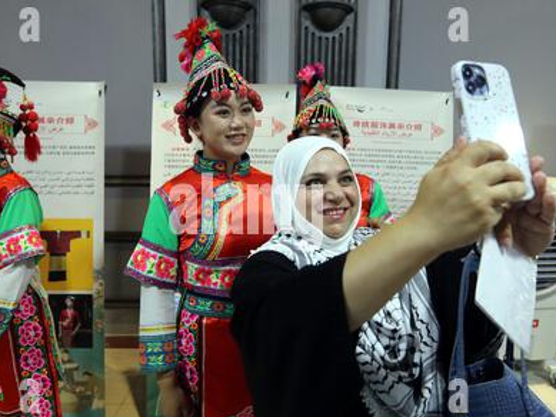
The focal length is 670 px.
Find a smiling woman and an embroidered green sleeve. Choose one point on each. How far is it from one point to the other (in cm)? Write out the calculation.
Smiling woman: pixel (203, 244), depth ≈ 188.6 cm
Embroidered green sleeve: pixel (156, 249), depth ≈ 193.1 cm
Difference across the image ≈ 13.9 cm
Depth difference = 193.1 − 188.6 = 4.5 cm
Distance = √(difference across the image² + depth difference²) = √(13.9² + 4.5²) = 14.6 cm
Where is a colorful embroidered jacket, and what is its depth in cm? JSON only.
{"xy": [197, 247], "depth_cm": 189.3}
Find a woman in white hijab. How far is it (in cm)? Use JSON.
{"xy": [366, 286], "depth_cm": 108.7}
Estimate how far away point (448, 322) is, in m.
1.322
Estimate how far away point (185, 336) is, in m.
1.931
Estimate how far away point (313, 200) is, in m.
1.479
